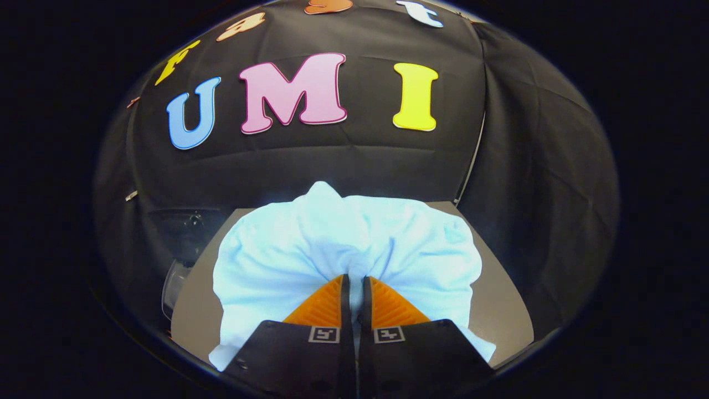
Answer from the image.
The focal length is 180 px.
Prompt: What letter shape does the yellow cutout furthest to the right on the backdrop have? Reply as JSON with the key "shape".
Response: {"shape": "I"}

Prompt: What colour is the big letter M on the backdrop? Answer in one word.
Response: Pink

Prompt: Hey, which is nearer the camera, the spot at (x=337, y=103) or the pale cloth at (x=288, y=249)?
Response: The pale cloth at (x=288, y=249).

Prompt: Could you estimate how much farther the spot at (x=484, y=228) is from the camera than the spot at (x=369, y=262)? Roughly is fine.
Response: 48 cm.

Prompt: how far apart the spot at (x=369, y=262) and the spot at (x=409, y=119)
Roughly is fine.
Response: 54 cm.

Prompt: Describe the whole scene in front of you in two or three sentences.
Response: A rumpled light blue cloth lies on a flat surface, with the two orange-and-black fingers of the gripper in front of it. Behind it hangs a black fabric backdrop decorated with colourful letters, including a row spelling UMI. The view is a round fisheye image with dark edges.

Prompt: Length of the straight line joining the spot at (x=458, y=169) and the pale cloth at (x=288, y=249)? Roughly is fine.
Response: 71 cm.

